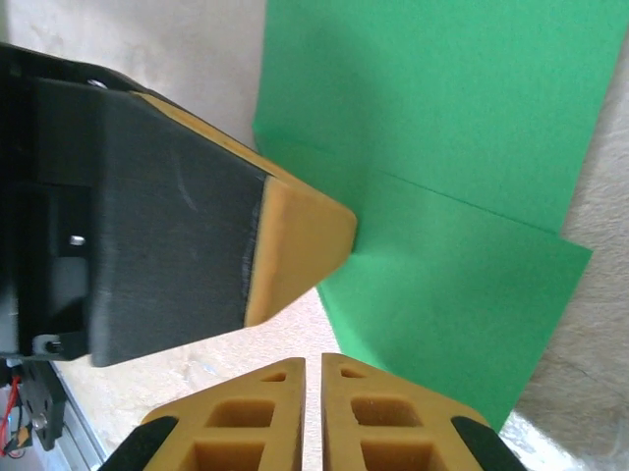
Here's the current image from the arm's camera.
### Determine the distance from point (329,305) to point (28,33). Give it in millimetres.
Roughly 294 mm.

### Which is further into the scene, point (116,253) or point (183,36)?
That's point (183,36).

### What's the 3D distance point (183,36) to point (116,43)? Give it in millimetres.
59 mm or so.

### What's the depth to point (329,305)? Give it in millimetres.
About 125 mm.

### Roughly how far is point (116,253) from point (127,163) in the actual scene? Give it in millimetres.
Around 18 mm, point to point.

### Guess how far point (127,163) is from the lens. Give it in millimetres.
Looks like 72 mm.

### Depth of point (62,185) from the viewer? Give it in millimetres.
The depth is 76 mm.

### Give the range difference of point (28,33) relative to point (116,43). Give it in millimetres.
About 74 mm further away.

